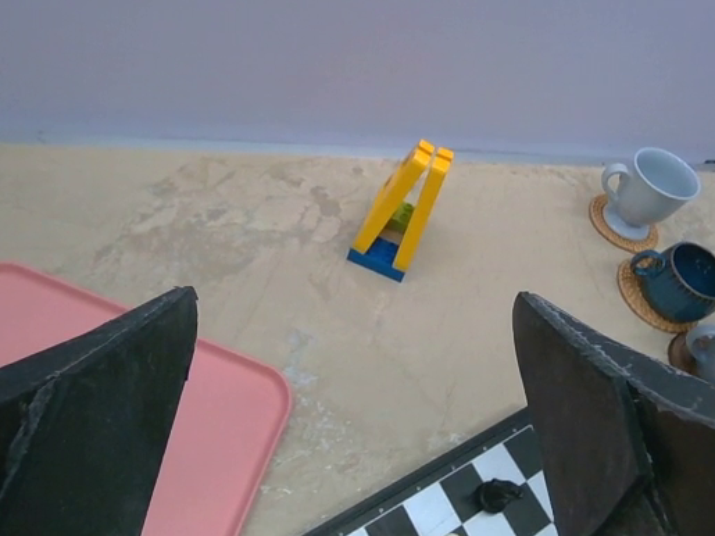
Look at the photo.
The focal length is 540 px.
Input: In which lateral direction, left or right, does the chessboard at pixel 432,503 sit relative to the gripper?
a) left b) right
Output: b
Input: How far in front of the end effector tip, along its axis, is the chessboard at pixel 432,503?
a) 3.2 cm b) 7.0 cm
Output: a
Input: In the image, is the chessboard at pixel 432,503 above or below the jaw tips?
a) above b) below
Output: b
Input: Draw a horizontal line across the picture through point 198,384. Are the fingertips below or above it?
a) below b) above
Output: b
